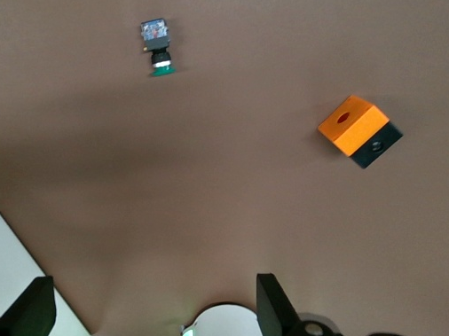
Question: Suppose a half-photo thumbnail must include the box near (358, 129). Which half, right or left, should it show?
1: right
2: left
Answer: 1

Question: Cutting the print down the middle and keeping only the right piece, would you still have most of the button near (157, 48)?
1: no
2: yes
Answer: 1

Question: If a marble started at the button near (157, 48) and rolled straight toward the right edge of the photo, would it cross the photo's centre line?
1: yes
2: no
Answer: 1

